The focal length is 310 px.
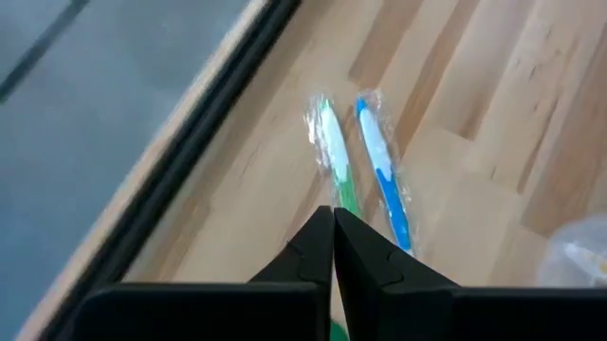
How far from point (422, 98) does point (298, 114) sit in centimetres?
10.4

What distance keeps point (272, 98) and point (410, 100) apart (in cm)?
11.4

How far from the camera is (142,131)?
4.004ft

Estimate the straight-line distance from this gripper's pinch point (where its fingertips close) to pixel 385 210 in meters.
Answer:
0.131

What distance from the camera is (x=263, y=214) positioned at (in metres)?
0.234

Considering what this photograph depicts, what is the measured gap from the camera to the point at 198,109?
0.240 meters

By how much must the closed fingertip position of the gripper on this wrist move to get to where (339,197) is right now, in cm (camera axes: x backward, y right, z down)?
(-12.3, 1.5, -0.1)

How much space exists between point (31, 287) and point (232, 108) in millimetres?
1308

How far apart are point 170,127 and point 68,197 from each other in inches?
47.95

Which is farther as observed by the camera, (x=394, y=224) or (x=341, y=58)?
(x=341, y=58)

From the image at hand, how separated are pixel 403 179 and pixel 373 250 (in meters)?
0.175

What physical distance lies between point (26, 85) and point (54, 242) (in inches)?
28.24

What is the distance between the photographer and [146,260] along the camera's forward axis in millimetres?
228

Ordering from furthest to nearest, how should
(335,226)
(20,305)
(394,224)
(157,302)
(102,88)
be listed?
1. (102,88)
2. (20,305)
3. (394,224)
4. (335,226)
5. (157,302)

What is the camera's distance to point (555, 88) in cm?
25.1

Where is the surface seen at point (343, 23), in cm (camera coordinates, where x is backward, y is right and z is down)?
(-27.6, 3.5, -13.5)

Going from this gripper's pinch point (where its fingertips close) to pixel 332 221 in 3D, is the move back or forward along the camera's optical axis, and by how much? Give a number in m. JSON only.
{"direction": "back", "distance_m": 0.018}

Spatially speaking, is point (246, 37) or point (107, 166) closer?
point (246, 37)

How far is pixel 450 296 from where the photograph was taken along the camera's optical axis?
0.036 metres

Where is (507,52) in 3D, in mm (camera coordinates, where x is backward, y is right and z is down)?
(-261, 174, -104)

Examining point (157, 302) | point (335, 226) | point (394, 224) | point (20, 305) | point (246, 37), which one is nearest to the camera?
point (157, 302)

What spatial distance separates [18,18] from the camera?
4.611 feet

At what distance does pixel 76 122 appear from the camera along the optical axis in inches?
49.00

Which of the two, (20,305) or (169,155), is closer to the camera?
(169,155)

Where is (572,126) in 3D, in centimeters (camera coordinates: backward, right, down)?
(-24.2, 21.3, -3.7)

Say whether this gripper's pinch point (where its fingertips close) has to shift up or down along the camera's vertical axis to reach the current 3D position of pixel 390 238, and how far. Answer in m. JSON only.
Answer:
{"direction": "down", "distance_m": 0.029}

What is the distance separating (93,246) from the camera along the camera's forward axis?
22.2 cm
